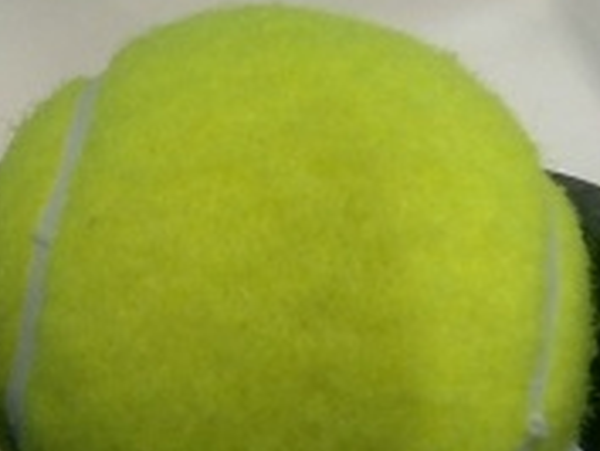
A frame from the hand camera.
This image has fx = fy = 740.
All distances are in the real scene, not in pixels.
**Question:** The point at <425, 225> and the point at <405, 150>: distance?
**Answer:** Just about 0.7cm.

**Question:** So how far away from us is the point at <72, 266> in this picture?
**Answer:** 6.5cm.

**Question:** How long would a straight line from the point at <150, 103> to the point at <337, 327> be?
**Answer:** About 2.8cm, straight-line.

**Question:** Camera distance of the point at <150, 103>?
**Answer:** Depth: 7.0cm.

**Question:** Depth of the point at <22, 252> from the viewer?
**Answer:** Roughly 6.6cm.

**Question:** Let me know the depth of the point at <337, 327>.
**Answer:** Approximately 6.4cm.

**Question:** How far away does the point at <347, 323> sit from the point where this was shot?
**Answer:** Looks like 6.4cm.

